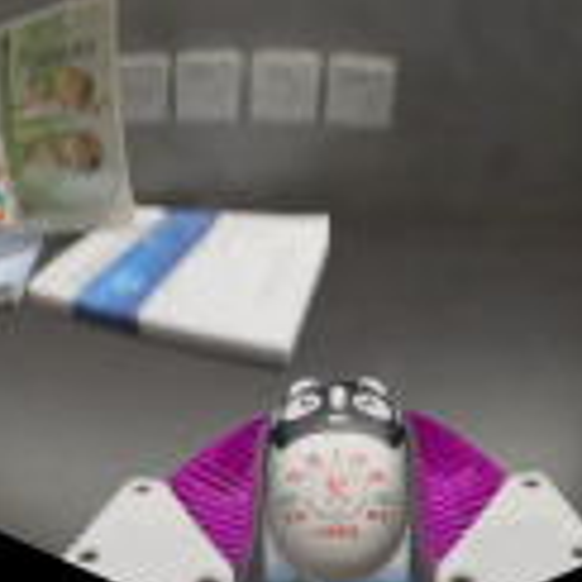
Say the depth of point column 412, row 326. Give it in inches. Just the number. 15.8
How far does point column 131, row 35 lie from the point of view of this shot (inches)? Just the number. 18.2
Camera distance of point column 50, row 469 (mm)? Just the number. 241
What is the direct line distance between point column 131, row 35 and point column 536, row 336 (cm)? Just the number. 62.8
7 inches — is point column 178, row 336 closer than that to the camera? no
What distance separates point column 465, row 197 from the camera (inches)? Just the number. 23.4
